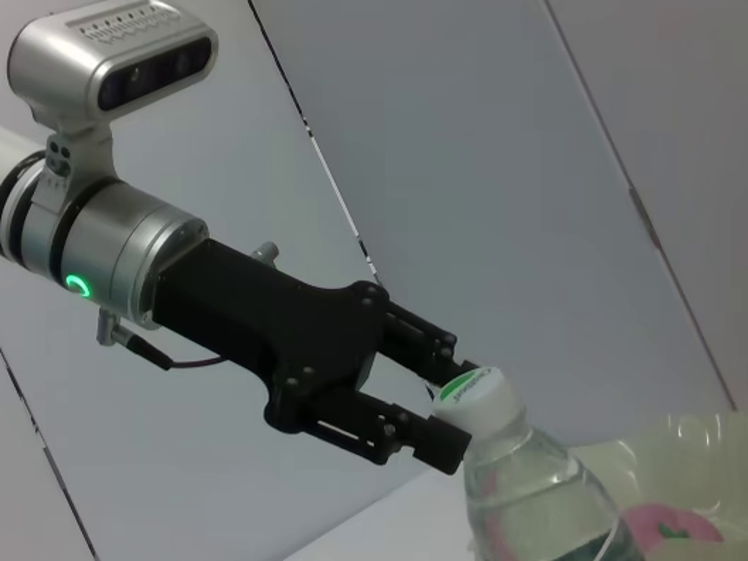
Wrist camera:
I'm curious how wide the cap is. Answer in mm. A rough figure will do. Leave out the unit.

31

